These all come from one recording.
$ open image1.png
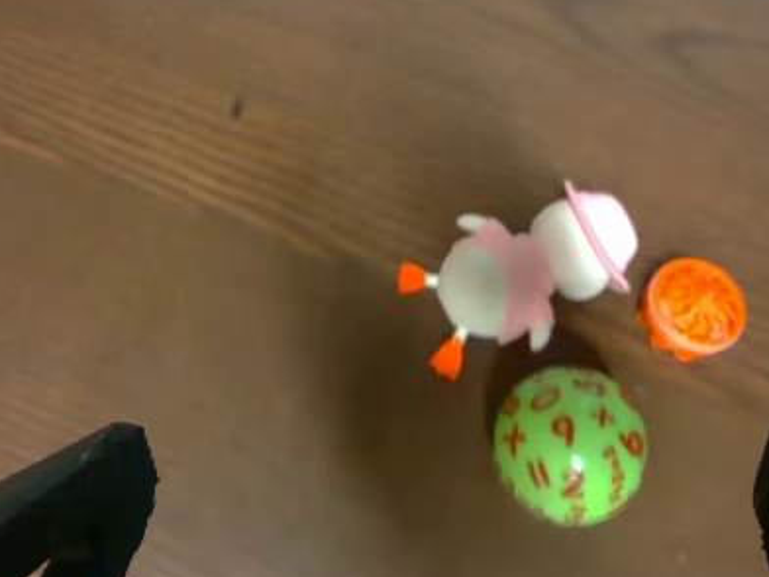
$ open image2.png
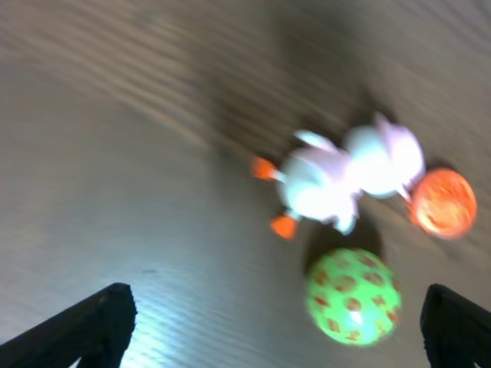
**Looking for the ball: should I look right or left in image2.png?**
Right

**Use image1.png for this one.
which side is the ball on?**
Right

